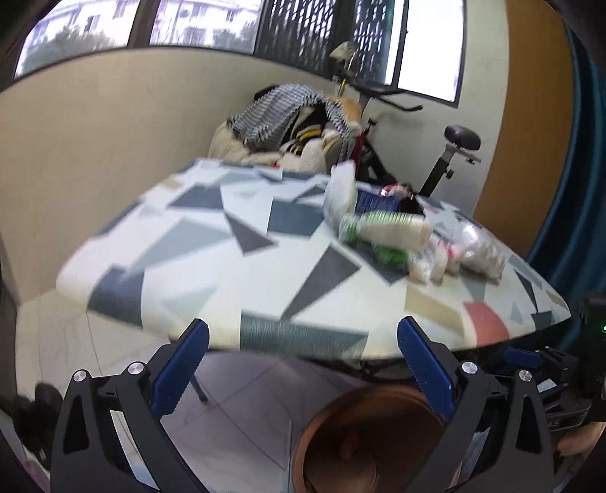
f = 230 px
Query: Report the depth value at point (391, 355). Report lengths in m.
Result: 0.195 metres
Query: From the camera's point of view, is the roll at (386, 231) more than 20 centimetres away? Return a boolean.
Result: True
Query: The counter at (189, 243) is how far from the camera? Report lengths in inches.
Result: 11.0 inches
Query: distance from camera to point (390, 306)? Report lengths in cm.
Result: 23.9 centimetres
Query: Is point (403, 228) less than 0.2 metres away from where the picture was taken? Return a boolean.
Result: False
